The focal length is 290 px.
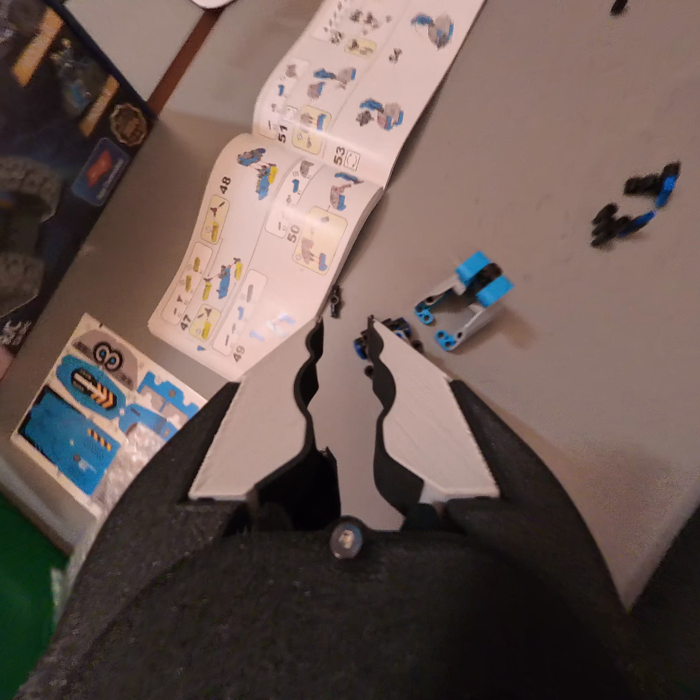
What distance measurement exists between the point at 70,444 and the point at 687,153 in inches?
20.19

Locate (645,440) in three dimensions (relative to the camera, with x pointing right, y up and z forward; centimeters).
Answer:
(18.4, -5.7, 18.3)

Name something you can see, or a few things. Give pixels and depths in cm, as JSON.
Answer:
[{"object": "blue sticker sheet", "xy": [87, 409], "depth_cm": 25.3}, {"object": "grey table", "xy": [549, 94], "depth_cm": 21.4}, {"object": "open instruction booklet", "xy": [288, 212], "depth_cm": 21.9}]

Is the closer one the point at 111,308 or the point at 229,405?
the point at 229,405

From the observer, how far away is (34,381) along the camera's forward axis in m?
0.264

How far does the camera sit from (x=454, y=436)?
0.076m

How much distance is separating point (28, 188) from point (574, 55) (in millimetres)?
410

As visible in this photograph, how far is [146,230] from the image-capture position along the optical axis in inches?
10.24

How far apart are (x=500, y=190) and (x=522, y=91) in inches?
3.06

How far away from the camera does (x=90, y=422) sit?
0.251 m

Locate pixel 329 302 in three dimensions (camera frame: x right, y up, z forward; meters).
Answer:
(-0.016, 0.037, 0.227)

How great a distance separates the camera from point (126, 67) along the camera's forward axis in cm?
28.2

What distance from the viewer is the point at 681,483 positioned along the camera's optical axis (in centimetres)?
17.8

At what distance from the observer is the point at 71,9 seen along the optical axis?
0.985 ft

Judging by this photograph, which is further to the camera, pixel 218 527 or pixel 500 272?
pixel 500 272

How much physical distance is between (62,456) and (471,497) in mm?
337

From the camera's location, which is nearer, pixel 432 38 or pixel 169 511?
pixel 169 511

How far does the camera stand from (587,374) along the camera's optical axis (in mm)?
192
